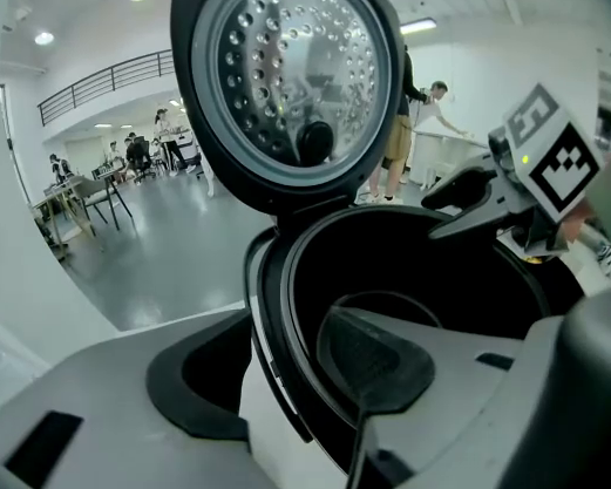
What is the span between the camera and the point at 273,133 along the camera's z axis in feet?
0.459

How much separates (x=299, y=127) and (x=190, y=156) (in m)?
4.186

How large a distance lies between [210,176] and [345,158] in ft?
7.618

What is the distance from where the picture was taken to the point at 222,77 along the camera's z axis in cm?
8.7

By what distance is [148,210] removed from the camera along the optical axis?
189.3 centimetres

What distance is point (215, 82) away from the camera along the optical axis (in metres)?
0.085

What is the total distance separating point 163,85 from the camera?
258.2cm

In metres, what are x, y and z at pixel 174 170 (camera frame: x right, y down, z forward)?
(-3.011, -1.654, 3.216)

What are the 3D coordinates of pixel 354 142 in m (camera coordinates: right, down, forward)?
(0.064, -0.127, 0.199)

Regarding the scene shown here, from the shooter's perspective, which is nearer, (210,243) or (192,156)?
(210,243)

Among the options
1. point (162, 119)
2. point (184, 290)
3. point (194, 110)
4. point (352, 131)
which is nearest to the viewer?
point (194, 110)

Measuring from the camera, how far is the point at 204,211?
72.25 inches

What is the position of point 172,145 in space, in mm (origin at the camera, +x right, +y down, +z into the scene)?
(-2950, -2160, 2960)

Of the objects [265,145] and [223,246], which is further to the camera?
[223,246]

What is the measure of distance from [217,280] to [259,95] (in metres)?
1.241

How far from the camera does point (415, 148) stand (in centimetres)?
218.6

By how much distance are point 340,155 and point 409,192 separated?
91.94 inches

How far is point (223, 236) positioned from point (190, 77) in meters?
1.579

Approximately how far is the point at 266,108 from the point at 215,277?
125.6 centimetres

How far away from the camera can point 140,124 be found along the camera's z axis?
281.5 cm

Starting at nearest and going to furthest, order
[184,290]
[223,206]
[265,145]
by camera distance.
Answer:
[265,145] → [184,290] → [223,206]

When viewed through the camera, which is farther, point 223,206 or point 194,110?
point 223,206

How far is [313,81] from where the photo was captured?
0.417 feet
